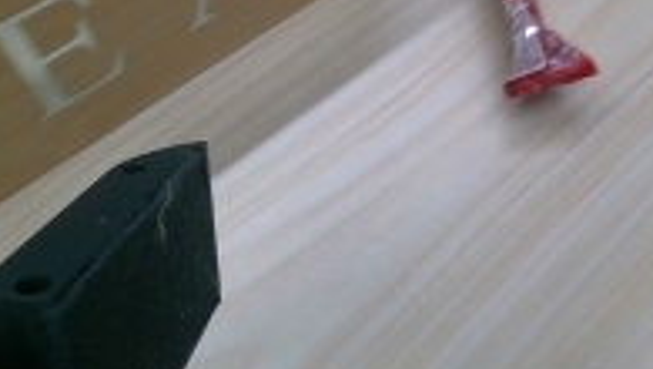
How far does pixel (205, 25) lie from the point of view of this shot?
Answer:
8.5 in
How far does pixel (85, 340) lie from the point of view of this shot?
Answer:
2.8 in
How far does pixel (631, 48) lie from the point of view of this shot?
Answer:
8.6 in
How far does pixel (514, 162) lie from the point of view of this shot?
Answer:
8.0 in
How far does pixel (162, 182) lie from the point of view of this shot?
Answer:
3.5 in
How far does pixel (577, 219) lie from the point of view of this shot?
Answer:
7.6 in
